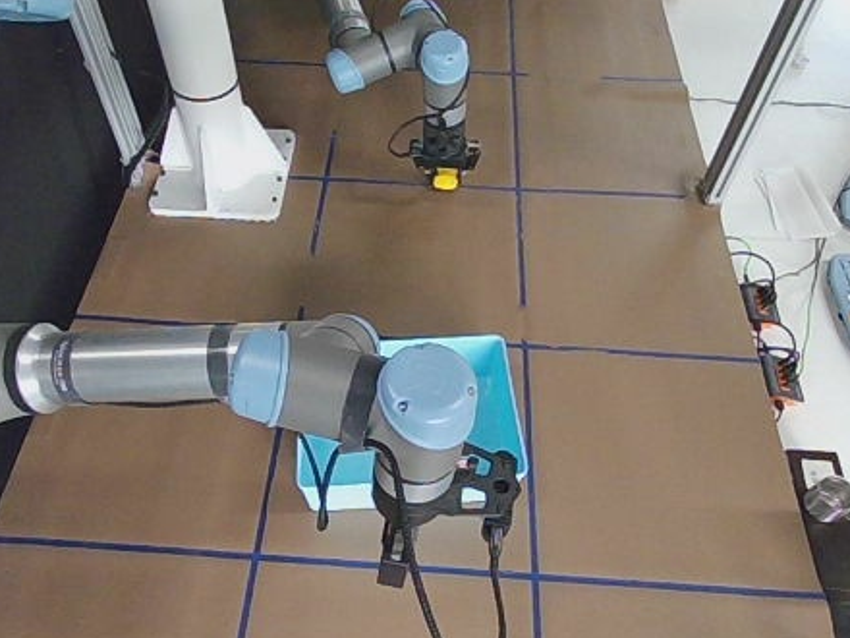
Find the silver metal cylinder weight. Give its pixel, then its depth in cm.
(831, 497), 109.1 cm
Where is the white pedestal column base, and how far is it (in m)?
(217, 157), 1.373 m
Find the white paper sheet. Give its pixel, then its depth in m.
(796, 211), 1.564 m
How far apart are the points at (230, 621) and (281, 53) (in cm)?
134.0
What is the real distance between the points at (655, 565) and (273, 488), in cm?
57.0
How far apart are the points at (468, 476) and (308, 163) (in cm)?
103.6
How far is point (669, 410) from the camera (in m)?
1.164
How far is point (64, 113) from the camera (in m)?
1.377
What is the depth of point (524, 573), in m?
1.008
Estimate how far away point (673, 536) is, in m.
1.042
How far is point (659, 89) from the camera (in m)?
1.651
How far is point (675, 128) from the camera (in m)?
1.580
